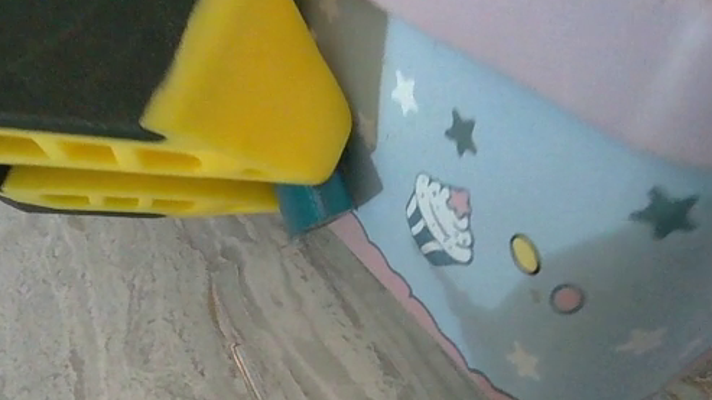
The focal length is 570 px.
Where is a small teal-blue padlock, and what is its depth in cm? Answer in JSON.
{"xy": [318, 201], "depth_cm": 10.9}
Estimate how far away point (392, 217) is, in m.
0.113
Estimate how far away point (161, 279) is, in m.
0.214
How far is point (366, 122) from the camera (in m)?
0.107
